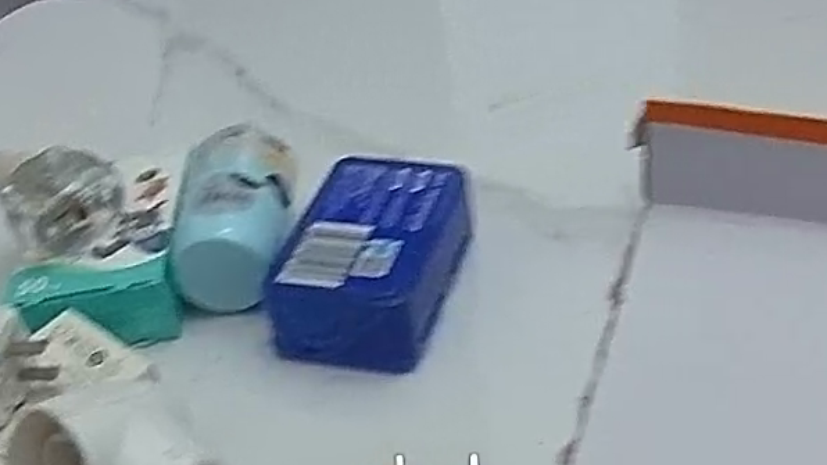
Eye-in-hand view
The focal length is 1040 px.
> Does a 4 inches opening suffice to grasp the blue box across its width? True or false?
true
